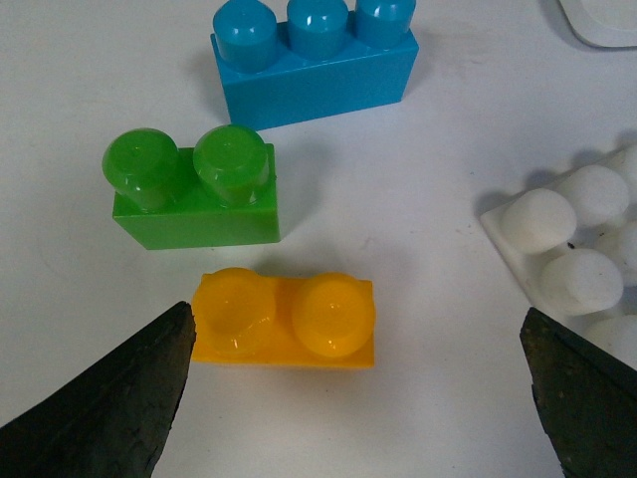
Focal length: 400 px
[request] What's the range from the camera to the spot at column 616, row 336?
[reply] 160 mm or so.
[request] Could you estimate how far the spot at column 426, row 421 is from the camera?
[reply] Roughly 166 mm from the viewpoint.
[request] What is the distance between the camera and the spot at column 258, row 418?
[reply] 162 mm, roughly.
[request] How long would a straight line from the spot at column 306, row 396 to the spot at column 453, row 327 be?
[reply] It comes to 73 mm.
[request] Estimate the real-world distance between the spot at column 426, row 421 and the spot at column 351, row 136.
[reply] 143 mm or so.
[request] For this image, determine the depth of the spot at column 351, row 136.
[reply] About 213 mm from the camera.
